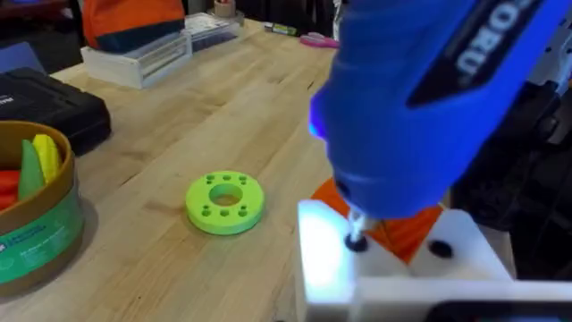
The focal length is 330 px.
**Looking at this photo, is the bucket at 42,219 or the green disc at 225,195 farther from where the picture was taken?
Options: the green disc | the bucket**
the green disc

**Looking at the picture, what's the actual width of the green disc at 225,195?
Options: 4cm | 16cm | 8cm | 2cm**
8cm

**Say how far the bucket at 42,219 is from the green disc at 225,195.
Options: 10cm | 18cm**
18cm

